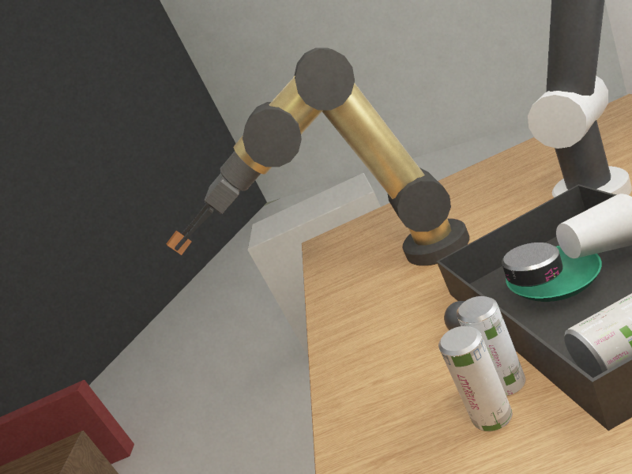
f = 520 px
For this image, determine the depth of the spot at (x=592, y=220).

31.2 in

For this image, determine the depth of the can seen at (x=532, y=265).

30.7 in

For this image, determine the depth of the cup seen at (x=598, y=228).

30.9 in

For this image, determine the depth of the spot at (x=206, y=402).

102.4 in

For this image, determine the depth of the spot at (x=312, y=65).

36.8 in

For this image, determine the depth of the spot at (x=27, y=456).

88.3 in

